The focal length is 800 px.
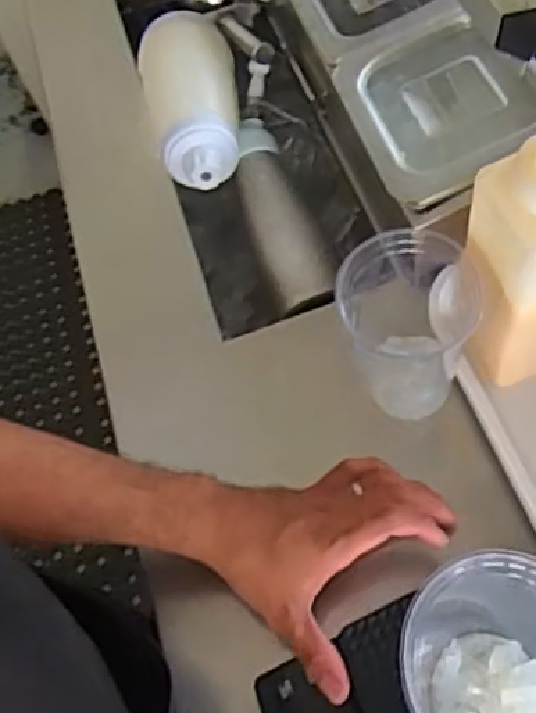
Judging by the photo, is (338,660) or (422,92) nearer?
(338,660)

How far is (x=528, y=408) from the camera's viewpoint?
1.957 ft

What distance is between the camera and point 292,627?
527 millimetres

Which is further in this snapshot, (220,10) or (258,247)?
(220,10)

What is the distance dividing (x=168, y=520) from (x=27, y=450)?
9.8 centimetres

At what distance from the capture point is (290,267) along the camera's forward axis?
0.71 m

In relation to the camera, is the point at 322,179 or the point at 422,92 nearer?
the point at 422,92

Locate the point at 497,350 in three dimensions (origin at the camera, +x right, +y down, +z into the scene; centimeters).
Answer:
(16.3, -0.5, 56.0)

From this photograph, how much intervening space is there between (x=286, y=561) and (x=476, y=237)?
23.3cm

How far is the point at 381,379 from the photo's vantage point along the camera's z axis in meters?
0.60

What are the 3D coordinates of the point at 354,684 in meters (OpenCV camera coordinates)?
(0.055, 0.193, 0.524)

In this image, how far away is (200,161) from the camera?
66.4 centimetres

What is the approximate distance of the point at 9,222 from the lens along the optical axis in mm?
1688

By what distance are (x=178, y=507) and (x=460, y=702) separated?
199 millimetres

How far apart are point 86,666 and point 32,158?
58.30 inches

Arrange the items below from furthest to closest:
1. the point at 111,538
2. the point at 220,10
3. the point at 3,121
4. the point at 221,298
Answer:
1. the point at 3,121
2. the point at 220,10
3. the point at 221,298
4. the point at 111,538

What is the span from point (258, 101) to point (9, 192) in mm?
1089

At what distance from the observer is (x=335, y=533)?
20.76 inches

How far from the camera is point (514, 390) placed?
0.60 metres

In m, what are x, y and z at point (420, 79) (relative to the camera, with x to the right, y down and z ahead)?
(0.125, -0.229, 0.624)

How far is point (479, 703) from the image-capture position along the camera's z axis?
48.7 cm

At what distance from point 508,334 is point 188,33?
464 mm

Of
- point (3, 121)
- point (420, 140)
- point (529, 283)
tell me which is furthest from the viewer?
point (3, 121)
